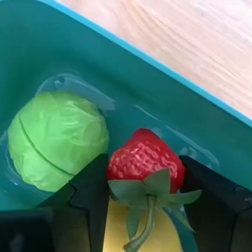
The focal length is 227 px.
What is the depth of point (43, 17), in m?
0.088
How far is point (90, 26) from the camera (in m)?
0.081
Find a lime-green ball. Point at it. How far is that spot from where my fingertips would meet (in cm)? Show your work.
Where the fingertips would meet: pixel (148, 167), depth ≈ 11.0 cm
Lime-green ball: pixel (57, 150), depth ≈ 10.2 cm
Forward = object depth − fingertip depth = 10.2 − 11.0 = -0.8 cm
Right of the fingertips ≈ -4.2 cm
Down from the fingertips ≈ -0.9 cm
Straight-line distance = √(forward² + right² + down²) = √((-0.8)² + (-4.2)² + (-0.9)²) = 4.4 cm
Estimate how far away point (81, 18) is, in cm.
8.1
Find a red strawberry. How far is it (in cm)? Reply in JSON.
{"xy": [143, 161], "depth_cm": 8.5}
